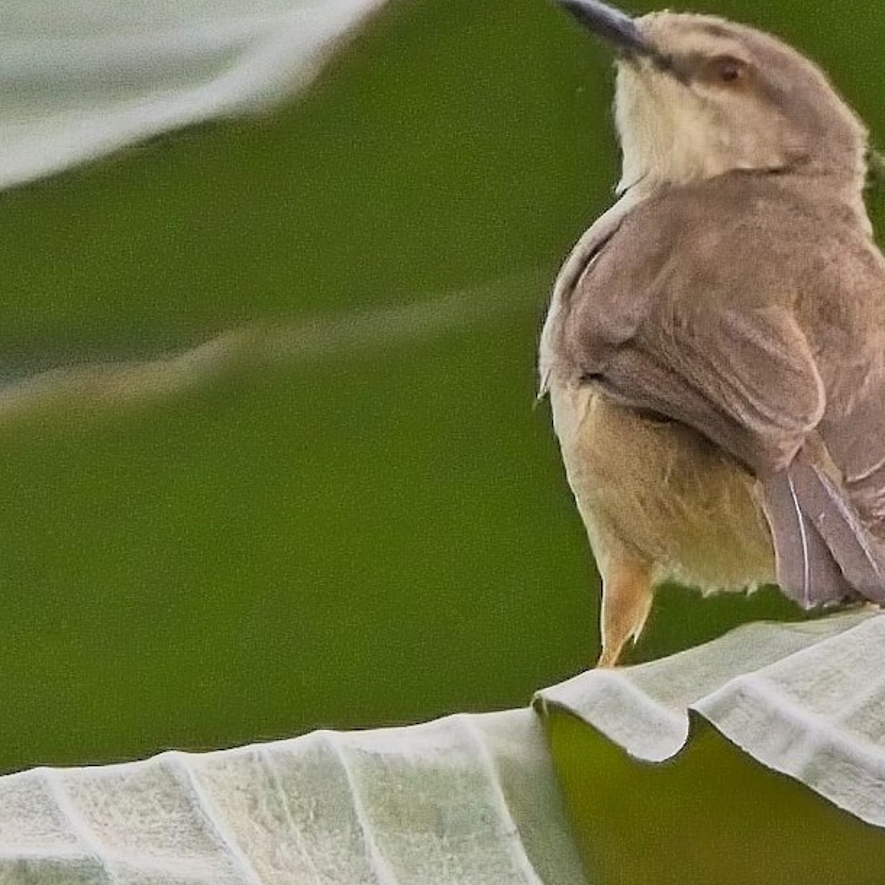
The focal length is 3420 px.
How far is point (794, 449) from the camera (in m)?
0.367
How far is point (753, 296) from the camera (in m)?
0.393
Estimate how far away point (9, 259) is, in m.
0.465
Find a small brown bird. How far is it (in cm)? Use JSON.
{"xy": [732, 333], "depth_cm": 38.2}
